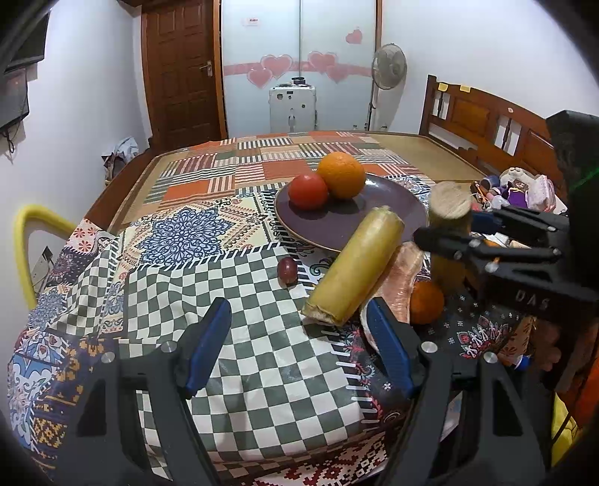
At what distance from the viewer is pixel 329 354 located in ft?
0.52

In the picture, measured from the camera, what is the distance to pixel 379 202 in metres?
0.31

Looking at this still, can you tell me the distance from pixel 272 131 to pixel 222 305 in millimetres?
1854

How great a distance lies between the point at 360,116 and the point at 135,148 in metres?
2.12

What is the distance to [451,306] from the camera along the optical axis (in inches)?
7.26

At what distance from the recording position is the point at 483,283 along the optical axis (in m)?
0.08

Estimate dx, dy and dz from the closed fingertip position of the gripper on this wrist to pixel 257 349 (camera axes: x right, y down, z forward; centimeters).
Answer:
(-3.4, 5.0, 3.5)

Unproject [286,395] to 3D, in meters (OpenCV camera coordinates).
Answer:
(-0.010, 0.107, 0.135)

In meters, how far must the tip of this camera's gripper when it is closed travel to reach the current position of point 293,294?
0.08

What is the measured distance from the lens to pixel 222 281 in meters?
0.22

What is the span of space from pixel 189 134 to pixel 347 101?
1794mm

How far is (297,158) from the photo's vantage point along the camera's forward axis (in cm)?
94.6

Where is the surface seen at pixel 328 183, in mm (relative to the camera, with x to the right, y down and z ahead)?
(35, -73, 282)

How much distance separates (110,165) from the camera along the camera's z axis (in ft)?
4.11

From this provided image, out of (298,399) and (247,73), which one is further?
(247,73)

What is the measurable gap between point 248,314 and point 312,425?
10.8 cm

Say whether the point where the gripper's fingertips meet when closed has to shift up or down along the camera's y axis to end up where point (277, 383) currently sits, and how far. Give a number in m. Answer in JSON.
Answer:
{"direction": "down", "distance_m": 0.067}

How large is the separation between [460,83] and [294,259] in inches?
66.42

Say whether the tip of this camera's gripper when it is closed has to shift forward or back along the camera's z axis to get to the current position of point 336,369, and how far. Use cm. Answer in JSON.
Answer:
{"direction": "forward", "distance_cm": 1.9}

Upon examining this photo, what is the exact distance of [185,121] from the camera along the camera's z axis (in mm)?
2154

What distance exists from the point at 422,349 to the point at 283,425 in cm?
11.5

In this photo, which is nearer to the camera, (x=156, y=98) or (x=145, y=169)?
(x=145, y=169)

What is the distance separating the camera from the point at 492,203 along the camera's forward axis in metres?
0.54

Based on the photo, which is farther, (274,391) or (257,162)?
(257,162)

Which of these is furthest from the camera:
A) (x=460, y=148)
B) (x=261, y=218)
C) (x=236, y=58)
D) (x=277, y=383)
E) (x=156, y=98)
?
(x=156, y=98)

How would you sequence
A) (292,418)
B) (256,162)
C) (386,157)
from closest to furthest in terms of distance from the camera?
1. (292,418)
2. (256,162)
3. (386,157)

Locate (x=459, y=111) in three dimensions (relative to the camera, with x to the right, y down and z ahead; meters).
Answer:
(1.054, -0.862, 1.061)
